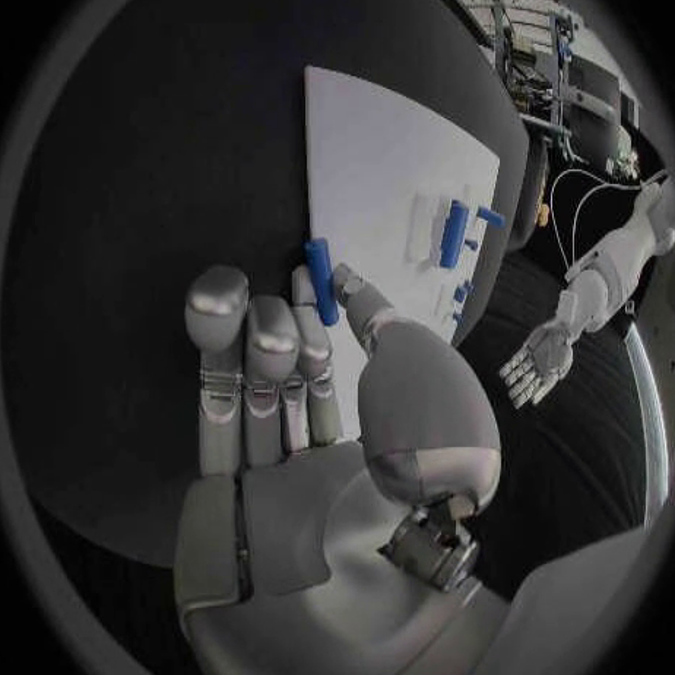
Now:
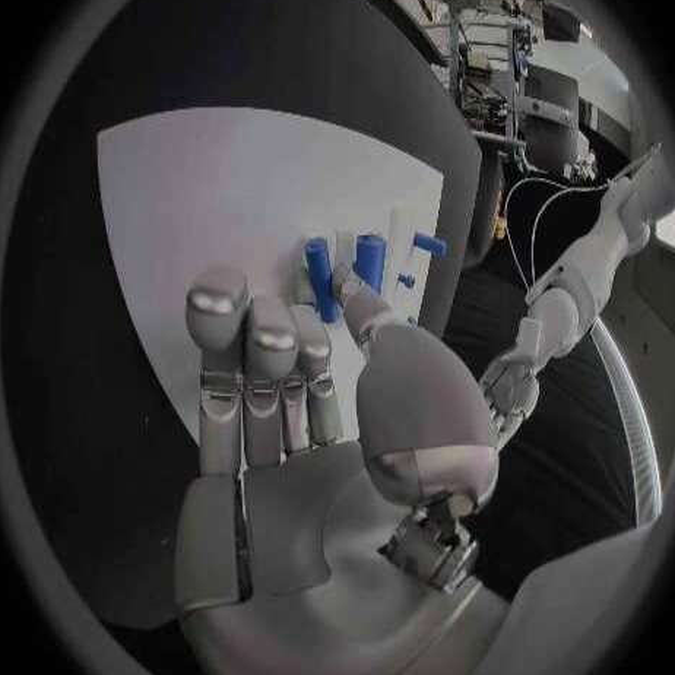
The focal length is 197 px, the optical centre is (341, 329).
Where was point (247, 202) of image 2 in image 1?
[391, 158]
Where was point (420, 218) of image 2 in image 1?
[481, 193]
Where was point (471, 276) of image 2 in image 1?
[512, 261]
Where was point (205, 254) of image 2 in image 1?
[363, 187]
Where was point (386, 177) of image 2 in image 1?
[463, 157]
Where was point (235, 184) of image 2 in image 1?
[387, 144]
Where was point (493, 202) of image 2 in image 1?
[537, 188]
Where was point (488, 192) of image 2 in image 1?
[534, 177]
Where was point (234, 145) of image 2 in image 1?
[388, 116]
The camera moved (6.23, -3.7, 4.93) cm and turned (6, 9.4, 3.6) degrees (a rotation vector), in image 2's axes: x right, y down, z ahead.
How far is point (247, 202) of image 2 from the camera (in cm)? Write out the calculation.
In image 1: (391, 158)
Lens distortion: too large to triangulate
Depth by eye ≈ 9.4 cm
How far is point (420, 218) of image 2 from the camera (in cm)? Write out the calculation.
In image 1: (481, 193)
Lens distortion: too large to triangulate
Depth by eye ≈ 23.9 cm
